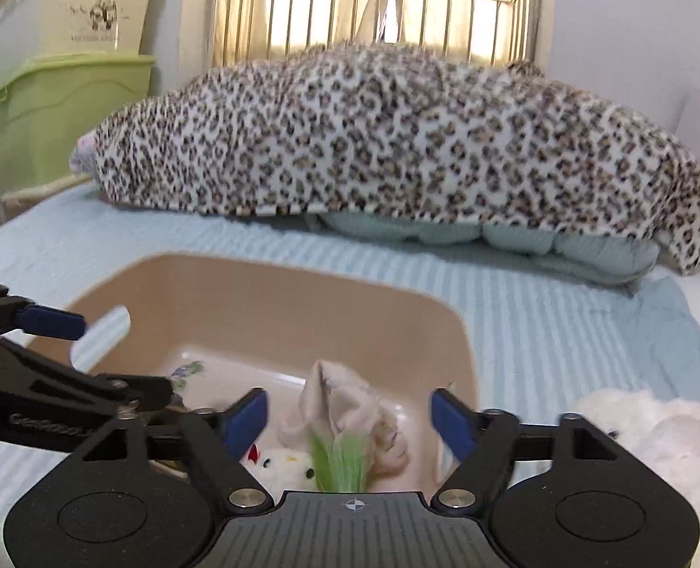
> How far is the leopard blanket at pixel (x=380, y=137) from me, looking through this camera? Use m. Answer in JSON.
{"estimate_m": 0.542}
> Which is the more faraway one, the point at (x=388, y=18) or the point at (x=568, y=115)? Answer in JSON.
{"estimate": "point at (x=388, y=18)"}
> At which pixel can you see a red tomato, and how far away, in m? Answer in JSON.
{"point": null, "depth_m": null}
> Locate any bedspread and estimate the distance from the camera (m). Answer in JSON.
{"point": [570, 322], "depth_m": 0.445}
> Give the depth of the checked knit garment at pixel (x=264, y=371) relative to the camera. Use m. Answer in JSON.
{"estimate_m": null}
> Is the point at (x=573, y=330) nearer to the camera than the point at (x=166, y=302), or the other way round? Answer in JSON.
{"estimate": "point at (x=166, y=302)"}
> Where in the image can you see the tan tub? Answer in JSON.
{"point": [262, 293]}
